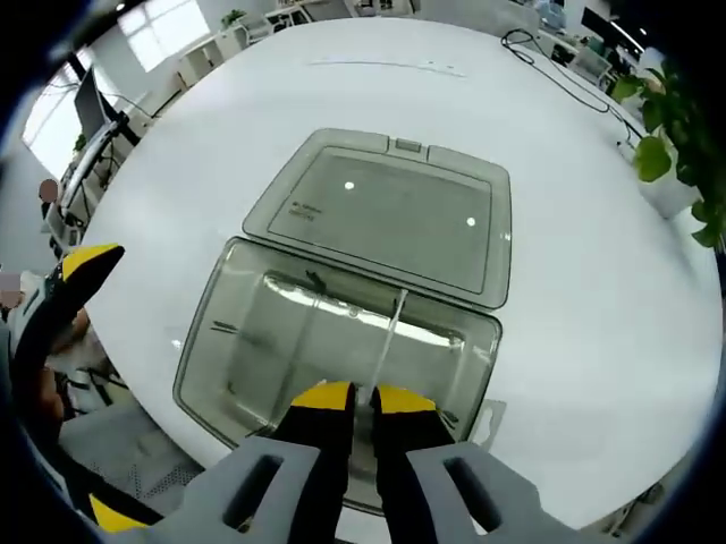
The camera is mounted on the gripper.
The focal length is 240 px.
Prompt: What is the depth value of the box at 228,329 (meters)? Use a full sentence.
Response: From the viewpoint of this photo, the box at 228,329 is 0.146 meters away.

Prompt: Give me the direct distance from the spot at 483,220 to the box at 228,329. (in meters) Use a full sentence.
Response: Going straight from the spot at 483,220 to the box at 228,329 covers 0.189 meters.

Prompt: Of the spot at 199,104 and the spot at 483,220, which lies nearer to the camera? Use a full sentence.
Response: For the spot at 199,104 versus the spot at 483,220, closer to the camera is the spot at 483,220.

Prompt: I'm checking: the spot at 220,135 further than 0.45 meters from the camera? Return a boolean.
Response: false

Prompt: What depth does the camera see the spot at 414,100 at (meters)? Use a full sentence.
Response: Judging by eye, the spot at 414,100 is 0.231 meters from the camera.

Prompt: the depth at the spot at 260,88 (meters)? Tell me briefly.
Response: The camera depth at the spot at 260,88 is 0.294 meters.

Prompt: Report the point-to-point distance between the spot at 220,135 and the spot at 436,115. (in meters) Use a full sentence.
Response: A straight line from the spot at 220,135 to the spot at 436,115 would be 0.289 meters long.

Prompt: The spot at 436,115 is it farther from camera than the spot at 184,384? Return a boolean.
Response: true

